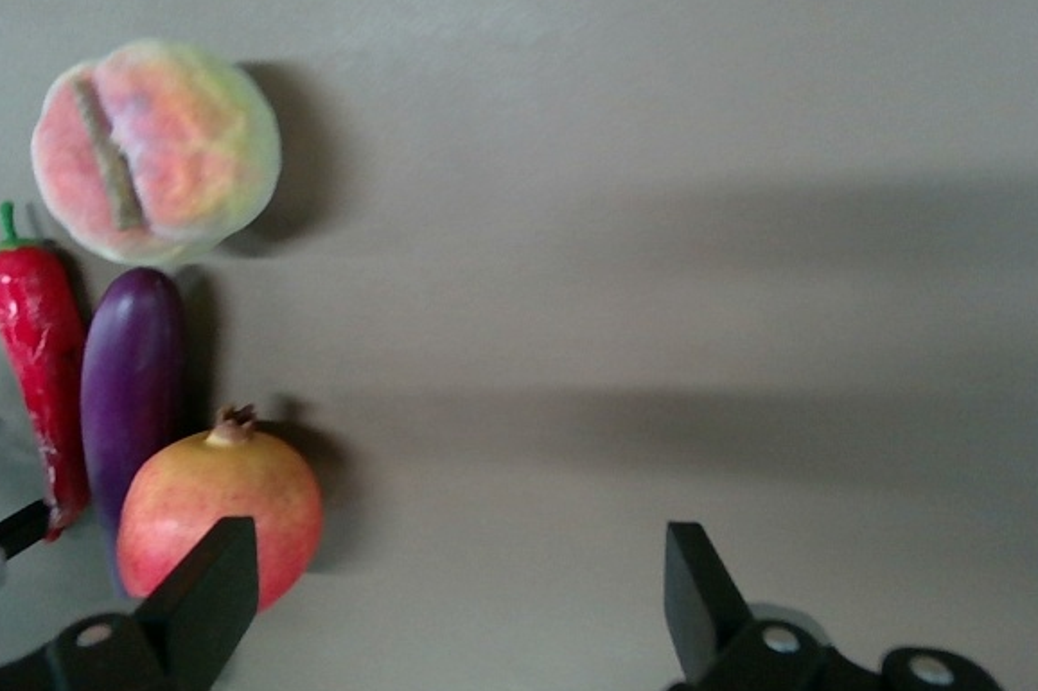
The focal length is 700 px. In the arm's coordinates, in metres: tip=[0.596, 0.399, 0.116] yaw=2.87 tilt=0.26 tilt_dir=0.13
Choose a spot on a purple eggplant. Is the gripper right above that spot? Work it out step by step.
Purple eggplant: pixel (135, 345)
Where the gripper would land: (553, 371)
Error right in the image ≈ -0.161 m
Error up in the image ≈ 0.012 m
Image right, in the arm's axes = (cos(yaw), sin(yaw)) = (cos(2.87), sin(2.87)) = (-0.963, 0.268)
Image up, in the arm's axes = (-sin(yaw), cos(yaw)) = (-0.268, -0.963)
Move = error right × image right + error up × image up = -0.161 × (-0.963, 0.268) + 0.012 × (-0.268, -0.963) = (0.152, -0.055) m
Target = tip + move = (0.596, 0.399) + (0.152, -0.055) = (0.748, 0.344) m
Distance to move = √(0.152² + (-0.055)²) = 0.162 m
Lined up (within 0.02 m)? 0.162 ≥ 0.02, so no
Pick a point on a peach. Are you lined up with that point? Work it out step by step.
Peach: pixel (155, 148)
Where the gripper would land: (553, 371)
Error right in the image ≈ -0.115 m
Error up in the image ≈ 0.089 m
Image right, in the arm's axes = (cos(yaw), sin(yaw)) = (cos(2.87), sin(2.87)) = (-0.963, 0.268)
Image up, in the arm's axes = (-sin(yaw), cos(yaw)) = (-0.268, -0.963)
Move = error right × image right + error up × image up = -0.115 × (-0.963, 0.268) + 0.089 × (-0.268, -0.963) = (0.087, -0.117) m
Target = tip + move = (0.596, 0.399) + (0.087, -0.117) = (0.683, 0.282) m
Distance to move = √(0.087² + (-0.117)²) = 0.146 m
Lined up (within 0.02 m)? 0.146 ≥ 0.02, so no
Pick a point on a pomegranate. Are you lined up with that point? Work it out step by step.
Pomegranate: pixel (234, 469)
Where the gripper would land: (553, 371)
Error right in the image ≈ -0.115 m
Error up in the image ≈ -0.031 m
Image right, in the arm's axes = (cos(yaw), sin(yaw)) = (cos(2.87), sin(2.87)) = (-0.963, 0.268)
Image up, in the arm's axes = (-sin(yaw), cos(yaw)) = (-0.268, -0.963)
Move = error right × image right + error up × image up = -0.115 × (-0.963, 0.268) + (-0.031) × (-0.268, -0.963) = (0.119, -0.001) m
Target = tip + move = (0.596, 0.399) + (0.119, -0.001) = (0.715, 0.398) m
Distance to move = √(0.119² + (-0.001)²) = 0.119 m
Lined up (within 0.02 m)? 0.119 ≥ 0.02, so no
